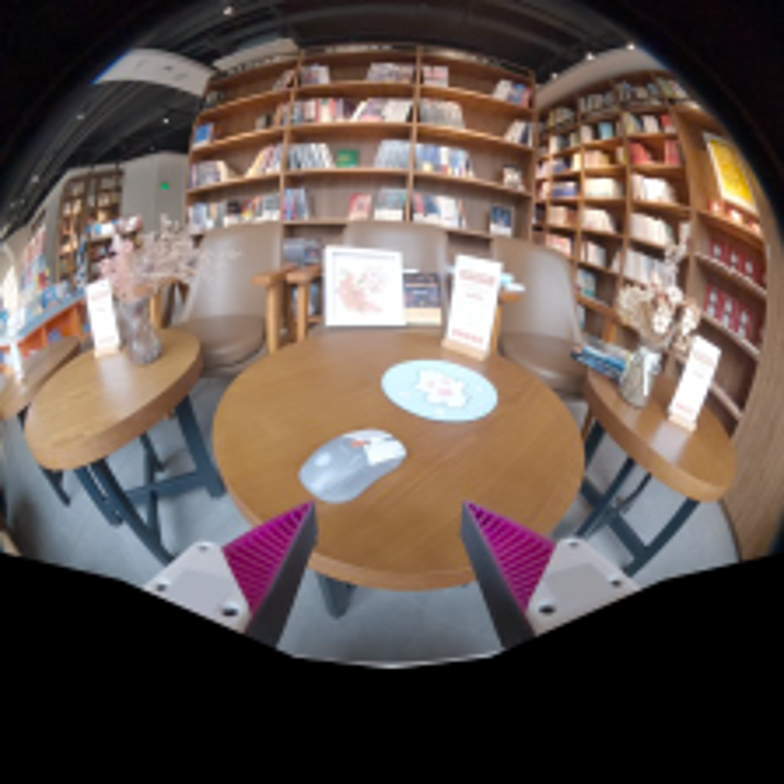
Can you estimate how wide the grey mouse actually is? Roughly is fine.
0.06 metres
